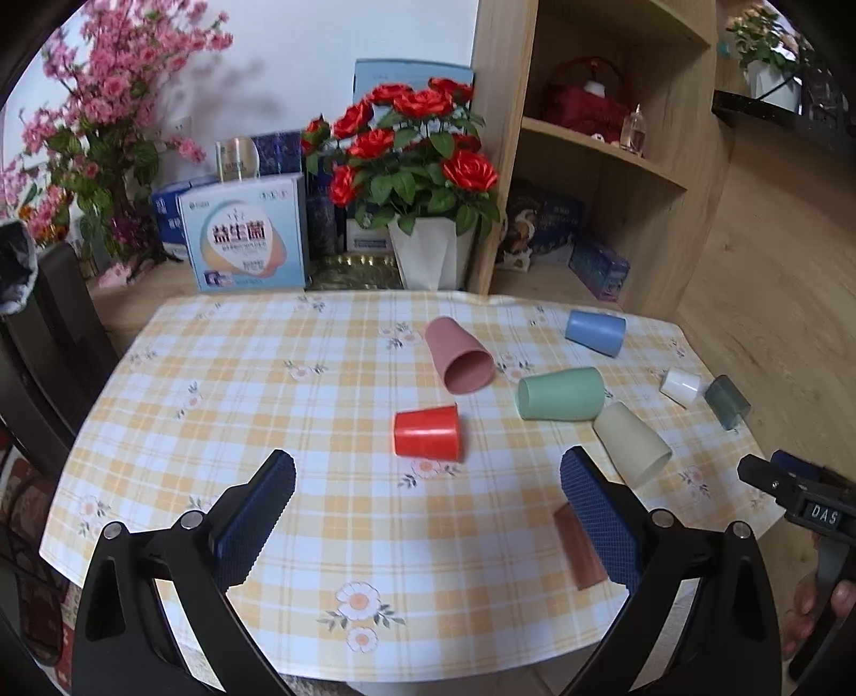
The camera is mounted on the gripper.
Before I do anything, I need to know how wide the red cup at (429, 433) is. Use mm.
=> About 69 millimeters.
